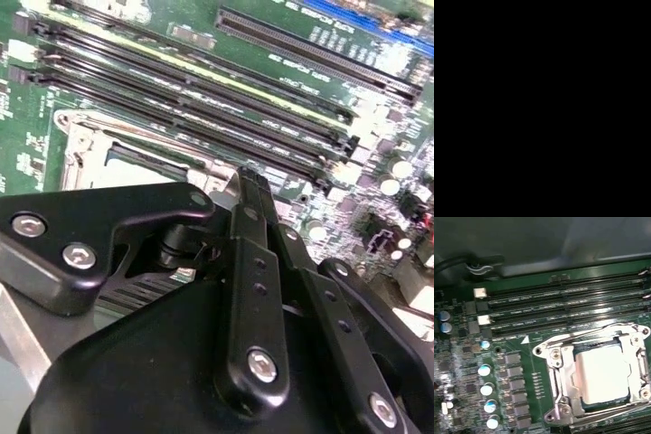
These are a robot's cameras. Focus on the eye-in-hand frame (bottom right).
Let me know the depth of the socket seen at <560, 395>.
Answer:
18.0 centimetres
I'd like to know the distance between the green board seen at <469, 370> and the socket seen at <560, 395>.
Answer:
7.5 centimetres
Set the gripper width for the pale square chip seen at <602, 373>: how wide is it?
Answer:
4.5 centimetres
